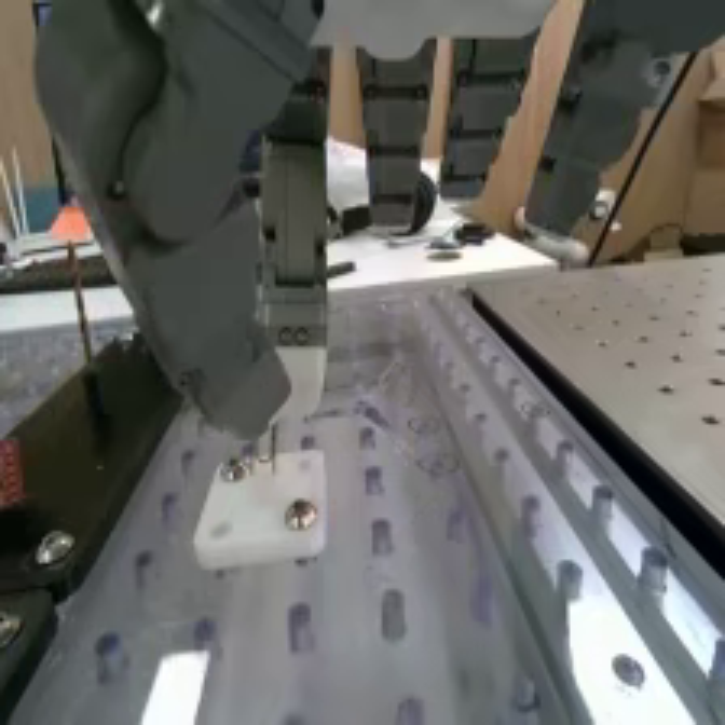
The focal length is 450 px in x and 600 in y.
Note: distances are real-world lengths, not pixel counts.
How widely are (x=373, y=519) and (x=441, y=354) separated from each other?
0.119 meters

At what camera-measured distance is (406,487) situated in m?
0.158

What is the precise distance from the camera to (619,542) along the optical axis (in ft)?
0.424

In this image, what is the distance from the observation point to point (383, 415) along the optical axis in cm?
20.0

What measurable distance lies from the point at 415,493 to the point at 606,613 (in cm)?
6.3

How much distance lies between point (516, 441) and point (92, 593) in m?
0.149

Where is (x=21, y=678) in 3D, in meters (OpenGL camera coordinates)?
(-0.082, -0.057, -0.105)

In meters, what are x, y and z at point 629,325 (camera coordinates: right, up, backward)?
(0.159, 0.016, -0.267)

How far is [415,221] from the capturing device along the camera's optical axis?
0.915 m

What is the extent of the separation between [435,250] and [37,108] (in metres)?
2.652

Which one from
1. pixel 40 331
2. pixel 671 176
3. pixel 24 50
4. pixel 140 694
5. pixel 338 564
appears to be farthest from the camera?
pixel 671 176

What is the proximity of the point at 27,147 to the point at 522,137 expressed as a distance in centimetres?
275.0

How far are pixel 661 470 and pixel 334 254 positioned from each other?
72.7 centimetres

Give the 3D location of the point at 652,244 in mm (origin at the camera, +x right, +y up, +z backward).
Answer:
(1835, 566, -2834)

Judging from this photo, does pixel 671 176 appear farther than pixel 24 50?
Yes

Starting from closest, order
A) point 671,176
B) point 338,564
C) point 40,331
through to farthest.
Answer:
point 338,564 → point 40,331 → point 671,176

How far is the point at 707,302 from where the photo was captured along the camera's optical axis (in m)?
0.288

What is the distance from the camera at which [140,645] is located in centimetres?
11.3

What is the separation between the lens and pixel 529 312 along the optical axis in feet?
0.984

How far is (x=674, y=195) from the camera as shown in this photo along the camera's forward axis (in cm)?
277.4

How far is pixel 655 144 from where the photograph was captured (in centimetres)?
267.0

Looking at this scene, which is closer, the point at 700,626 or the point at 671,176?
the point at 700,626
